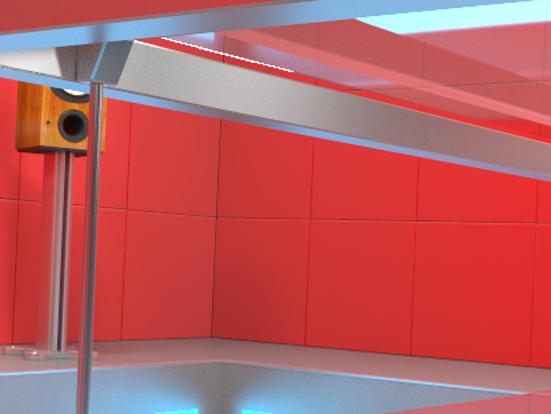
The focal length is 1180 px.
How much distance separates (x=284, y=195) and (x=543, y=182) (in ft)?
3.80

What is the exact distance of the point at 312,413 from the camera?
11.8ft

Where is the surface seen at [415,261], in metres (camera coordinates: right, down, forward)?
(0.52, 0.20, 4.36)

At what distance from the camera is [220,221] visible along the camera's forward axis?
499 cm

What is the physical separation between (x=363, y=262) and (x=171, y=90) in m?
3.94

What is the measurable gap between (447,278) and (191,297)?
3.80ft

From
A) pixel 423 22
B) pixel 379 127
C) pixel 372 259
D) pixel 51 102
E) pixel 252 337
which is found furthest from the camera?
pixel 252 337

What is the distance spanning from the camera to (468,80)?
69 cm

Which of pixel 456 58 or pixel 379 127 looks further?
pixel 379 127

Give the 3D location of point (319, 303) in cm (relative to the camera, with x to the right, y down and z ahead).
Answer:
(17, 38, 463)

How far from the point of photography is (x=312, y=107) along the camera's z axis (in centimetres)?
67

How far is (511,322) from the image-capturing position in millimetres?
4078

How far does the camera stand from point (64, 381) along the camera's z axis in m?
3.38

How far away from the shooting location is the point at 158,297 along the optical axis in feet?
15.6

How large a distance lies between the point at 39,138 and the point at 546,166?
9.60ft

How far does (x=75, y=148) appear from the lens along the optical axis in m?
3.72

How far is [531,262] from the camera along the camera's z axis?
159 inches

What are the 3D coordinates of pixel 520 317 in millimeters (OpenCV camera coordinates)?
(855, 383, 4057)

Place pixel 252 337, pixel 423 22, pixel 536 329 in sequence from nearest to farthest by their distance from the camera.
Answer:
pixel 423 22 → pixel 536 329 → pixel 252 337

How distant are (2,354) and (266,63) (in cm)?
329

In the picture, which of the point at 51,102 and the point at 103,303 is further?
the point at 103,303

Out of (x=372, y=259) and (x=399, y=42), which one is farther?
(x=372, y=259)

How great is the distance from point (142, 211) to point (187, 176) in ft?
0.93
